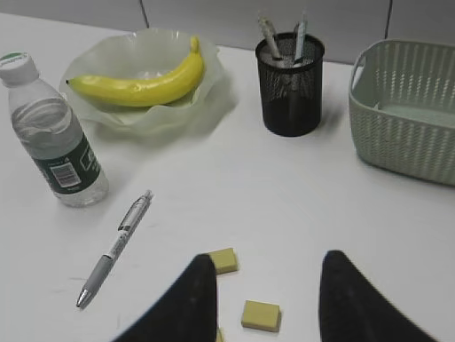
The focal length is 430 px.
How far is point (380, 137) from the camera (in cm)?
44.6
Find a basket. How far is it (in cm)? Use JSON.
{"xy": [444, 115], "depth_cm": 54.2}
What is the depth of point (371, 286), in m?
0.099
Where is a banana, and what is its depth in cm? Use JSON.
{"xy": [135, 92], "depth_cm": 55.8}
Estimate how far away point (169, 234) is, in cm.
44.9
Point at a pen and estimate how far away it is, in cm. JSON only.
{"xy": [139, 208], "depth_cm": 46.8}
